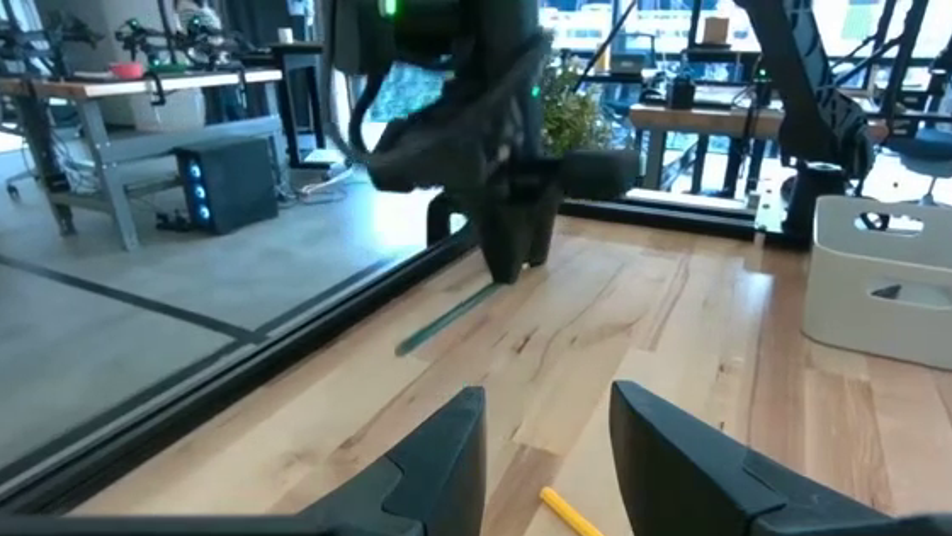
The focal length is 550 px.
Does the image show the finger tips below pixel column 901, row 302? Yes.
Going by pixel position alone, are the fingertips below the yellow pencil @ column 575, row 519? No.
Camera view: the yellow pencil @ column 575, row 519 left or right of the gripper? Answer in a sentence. For the yellow pencil @ column 575, row 519, it's right.
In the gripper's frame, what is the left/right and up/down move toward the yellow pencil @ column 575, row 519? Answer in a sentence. Shift 3.2 centimeters to the right and 14.7 centimeters down.
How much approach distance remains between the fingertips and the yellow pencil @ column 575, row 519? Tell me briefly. Estimated 14.0 centimeters.
